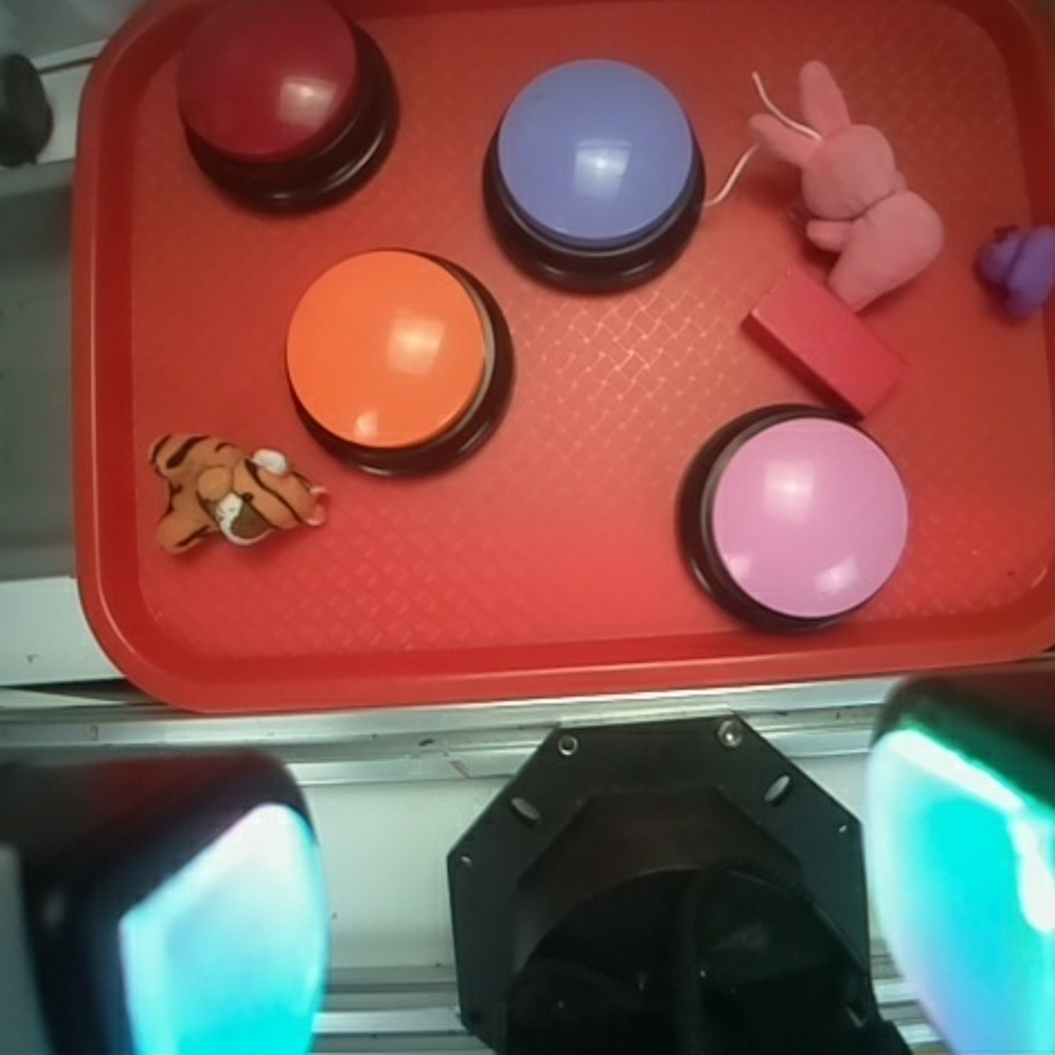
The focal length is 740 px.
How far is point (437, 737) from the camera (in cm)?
27.5
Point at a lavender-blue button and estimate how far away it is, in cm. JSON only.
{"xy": [590, 156], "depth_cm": 25.4}
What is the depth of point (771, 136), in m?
0.267
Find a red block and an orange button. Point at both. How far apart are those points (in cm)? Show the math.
Red block: at (824, 343), depth ≈ 27.3 cm
Orange button: at (390, 348), depth ≈ 25.1 cm
Gap across the image ≈ 15.6 cm
Depth gap = 27.3 - 25.1 = 2.2 cm
Total distance = √(gap across the image² + depth gap²) = √(15.6² + 2.2²) = 15.8 cm
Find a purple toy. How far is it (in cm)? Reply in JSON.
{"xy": [1022, 263], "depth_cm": 27.1}
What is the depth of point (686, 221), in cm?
27.1
